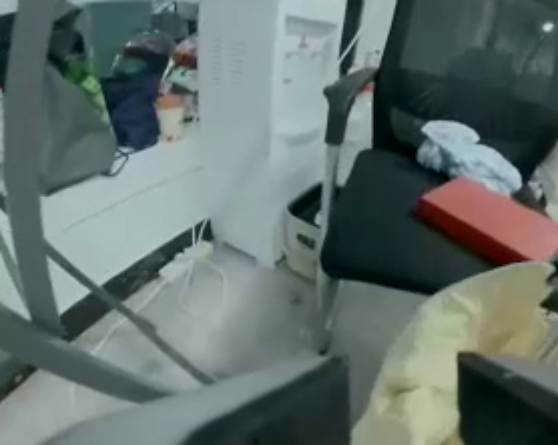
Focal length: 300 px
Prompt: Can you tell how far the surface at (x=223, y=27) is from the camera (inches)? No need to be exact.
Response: 28

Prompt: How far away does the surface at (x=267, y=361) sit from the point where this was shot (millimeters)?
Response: 748

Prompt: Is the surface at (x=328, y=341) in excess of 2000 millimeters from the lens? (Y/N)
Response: N

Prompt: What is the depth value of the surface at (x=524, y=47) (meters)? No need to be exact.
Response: 0.49

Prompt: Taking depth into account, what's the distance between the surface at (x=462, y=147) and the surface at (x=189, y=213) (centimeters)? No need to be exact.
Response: 82

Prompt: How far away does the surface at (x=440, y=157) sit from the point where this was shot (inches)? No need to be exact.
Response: 24

